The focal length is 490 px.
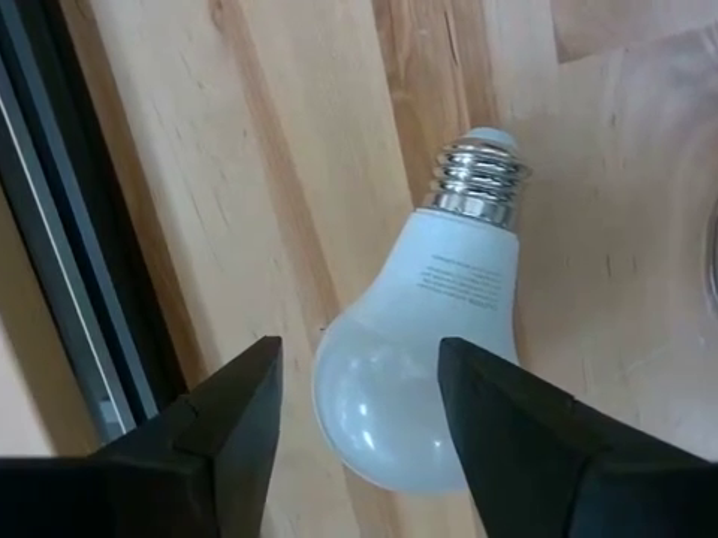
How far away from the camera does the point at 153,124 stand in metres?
0.163

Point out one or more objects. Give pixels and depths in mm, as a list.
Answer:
- white lightbulb (410, 351): 119 mm

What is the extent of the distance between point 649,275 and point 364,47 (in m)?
0.107

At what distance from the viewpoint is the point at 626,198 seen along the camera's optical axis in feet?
0.467

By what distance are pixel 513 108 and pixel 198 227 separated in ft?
0.362

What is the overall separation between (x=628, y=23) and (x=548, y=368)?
0.100 metres

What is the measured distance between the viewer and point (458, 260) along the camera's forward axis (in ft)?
0.400

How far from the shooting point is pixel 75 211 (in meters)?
0.160

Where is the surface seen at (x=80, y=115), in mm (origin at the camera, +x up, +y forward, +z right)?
(53, 160, -97)

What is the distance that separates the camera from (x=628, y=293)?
0.149 m

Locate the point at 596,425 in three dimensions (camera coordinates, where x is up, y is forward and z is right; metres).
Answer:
(-0.022, 0.069, 0.032)

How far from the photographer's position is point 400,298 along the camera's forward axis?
0.123 metres

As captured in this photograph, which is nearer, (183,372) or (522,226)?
(522,226)

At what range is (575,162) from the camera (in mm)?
142

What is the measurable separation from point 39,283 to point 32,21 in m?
0.108

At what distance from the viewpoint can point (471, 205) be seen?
0.125 m

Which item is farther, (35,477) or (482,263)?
(482,263)
